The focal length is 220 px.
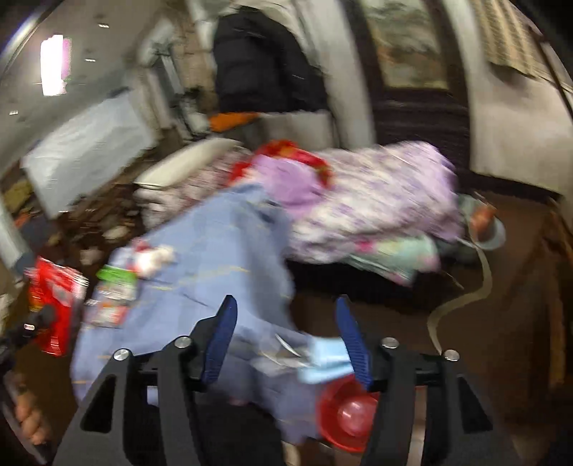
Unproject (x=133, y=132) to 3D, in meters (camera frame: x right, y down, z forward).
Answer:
(-2.319, -1.681, 2.390)

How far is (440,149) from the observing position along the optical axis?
88.5 centimetres

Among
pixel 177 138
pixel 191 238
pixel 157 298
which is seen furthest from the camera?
pixel 177 138

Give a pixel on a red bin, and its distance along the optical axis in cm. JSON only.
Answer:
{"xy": [346, 416], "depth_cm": 42.0}

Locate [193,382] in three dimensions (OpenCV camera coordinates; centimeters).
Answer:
(-3.4, 4.9, 6.2)

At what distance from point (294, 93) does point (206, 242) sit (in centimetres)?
95.7

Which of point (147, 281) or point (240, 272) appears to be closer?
point (240, 272)

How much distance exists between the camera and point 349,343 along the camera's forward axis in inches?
3.72

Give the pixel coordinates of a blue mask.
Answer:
[328, 362]

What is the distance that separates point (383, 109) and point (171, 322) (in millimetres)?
1279

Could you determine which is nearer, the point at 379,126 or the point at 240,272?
the point at 240,272

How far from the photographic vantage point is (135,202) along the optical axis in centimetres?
156.6

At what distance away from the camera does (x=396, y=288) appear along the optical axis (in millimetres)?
787

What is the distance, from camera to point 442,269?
764 millimetres

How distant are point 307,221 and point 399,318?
0.48m

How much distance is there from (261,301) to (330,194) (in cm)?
55.2

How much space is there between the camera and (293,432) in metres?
0.33

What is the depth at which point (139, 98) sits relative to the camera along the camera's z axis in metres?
2.01

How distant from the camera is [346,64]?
1030mm
